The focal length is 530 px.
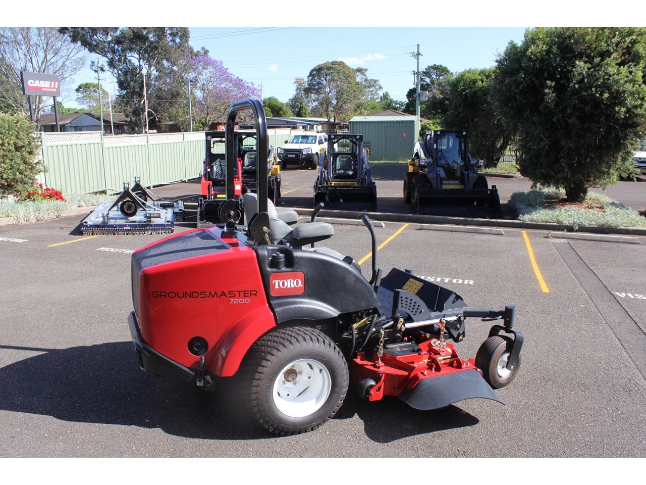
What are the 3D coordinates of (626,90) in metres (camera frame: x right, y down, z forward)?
(6.93, -3.47, 12.17)

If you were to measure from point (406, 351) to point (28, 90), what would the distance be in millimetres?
16830

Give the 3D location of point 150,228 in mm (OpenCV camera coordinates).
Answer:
(-3648, -294, 11266)

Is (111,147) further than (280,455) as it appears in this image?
Yes

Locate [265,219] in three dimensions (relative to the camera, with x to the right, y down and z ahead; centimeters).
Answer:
(-39, -16, 363)

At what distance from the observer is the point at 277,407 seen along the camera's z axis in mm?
3674

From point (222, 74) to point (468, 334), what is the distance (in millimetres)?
48294

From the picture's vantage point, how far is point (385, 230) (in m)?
12.1

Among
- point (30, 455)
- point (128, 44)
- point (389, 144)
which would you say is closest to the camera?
point (30, 455)

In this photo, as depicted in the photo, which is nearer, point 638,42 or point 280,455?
point 280,455

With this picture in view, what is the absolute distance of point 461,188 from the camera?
46.4 ft

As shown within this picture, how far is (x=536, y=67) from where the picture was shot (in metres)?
13.3

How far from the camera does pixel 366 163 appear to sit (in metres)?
15.3

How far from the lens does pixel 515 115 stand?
14133 millimetres

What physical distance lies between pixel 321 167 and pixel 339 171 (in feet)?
3.39

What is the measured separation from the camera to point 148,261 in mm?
3711

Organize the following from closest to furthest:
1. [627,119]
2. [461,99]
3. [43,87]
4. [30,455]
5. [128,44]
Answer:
[30,455]
[627,119]
[43,87]
[461,99]
[128,44]

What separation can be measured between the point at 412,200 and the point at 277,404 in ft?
40.9

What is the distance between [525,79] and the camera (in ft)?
44.2

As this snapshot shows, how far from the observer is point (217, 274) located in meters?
3.53

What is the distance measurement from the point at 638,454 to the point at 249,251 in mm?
2961

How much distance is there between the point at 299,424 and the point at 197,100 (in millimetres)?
51042
